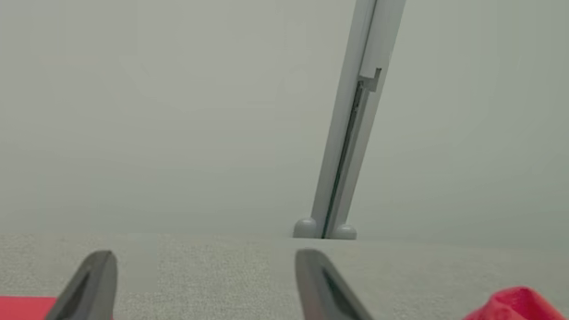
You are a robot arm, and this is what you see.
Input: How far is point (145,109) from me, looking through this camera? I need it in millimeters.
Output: 696 mm
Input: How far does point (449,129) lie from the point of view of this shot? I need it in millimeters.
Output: 791 mm
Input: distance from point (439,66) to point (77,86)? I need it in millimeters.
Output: 546 mm
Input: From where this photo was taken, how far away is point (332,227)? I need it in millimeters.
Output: 829 mm
